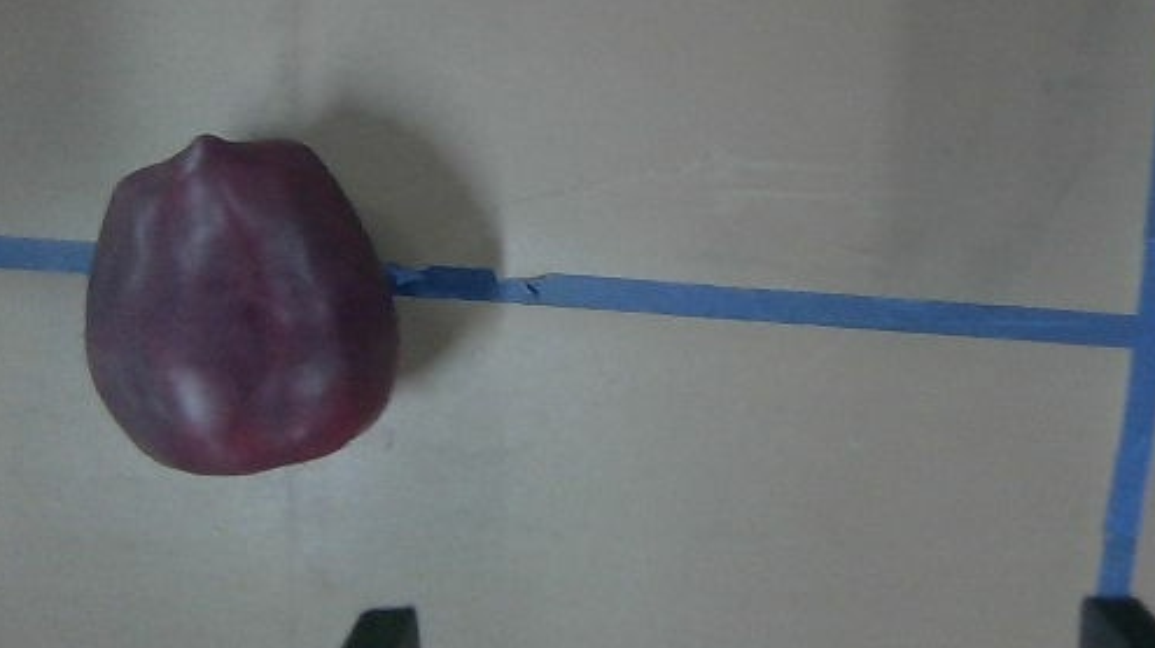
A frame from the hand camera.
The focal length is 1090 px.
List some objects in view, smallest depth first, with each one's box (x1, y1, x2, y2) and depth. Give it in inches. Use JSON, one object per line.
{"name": "dark red plastic fruit", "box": [86, 135, 399, 476], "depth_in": 10.4}
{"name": "blue tape", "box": [390, 266, 1136, 347], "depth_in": 12.5}

